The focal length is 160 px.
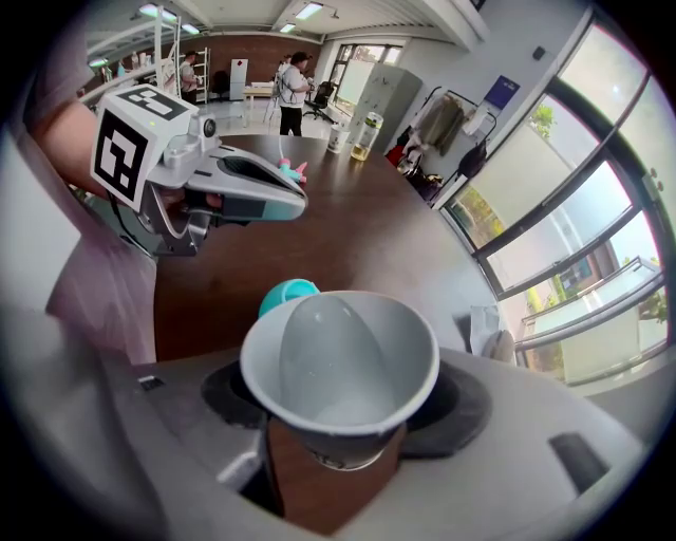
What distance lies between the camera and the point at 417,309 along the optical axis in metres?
0.31

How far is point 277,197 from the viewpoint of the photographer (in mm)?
109

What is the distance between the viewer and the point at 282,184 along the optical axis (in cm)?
12.3

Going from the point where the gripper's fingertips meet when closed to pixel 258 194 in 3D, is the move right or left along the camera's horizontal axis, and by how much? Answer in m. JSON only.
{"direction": "left", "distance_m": 0.050}

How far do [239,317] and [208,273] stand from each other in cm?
9.2

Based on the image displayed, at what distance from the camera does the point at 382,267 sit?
0.33 metres

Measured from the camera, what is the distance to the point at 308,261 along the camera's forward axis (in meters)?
0.28

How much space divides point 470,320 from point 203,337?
1.882 ft

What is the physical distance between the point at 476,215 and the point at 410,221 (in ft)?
7.72

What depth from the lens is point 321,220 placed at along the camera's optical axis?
341 millimetres

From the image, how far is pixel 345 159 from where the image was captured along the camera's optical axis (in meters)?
0.53

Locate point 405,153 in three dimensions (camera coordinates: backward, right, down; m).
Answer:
(-1.911, 0.917, -1.576)

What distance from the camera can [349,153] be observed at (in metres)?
0.56

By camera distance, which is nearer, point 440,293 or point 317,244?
point 317,244

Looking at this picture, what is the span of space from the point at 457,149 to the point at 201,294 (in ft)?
8.82

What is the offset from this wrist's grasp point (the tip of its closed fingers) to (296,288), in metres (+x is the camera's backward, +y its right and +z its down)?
(-0.004, -0.025, -0.035)

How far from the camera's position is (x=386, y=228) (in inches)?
15.61

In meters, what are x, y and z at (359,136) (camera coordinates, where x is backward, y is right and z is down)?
(-0.499, 0.070, -0.476)

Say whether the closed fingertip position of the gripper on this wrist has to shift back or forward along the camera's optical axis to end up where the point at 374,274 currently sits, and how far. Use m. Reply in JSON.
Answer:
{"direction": "forward", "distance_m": 0.208}

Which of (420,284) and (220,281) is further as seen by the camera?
(420,284)

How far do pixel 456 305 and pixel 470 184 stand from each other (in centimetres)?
253.5

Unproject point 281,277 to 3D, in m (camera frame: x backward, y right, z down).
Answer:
(-0.253, -0.098, 0.022)

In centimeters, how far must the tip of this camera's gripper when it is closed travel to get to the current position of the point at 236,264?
22.0

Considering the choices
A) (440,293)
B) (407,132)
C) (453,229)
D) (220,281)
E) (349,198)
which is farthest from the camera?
(453,229)

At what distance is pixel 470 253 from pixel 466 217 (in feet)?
1.83

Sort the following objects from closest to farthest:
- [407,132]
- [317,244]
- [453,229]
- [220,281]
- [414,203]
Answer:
[220,281] < [317,244] < [414,203] < [407,132] < [453,229]

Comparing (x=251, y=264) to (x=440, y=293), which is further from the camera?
(x=440, y=293)
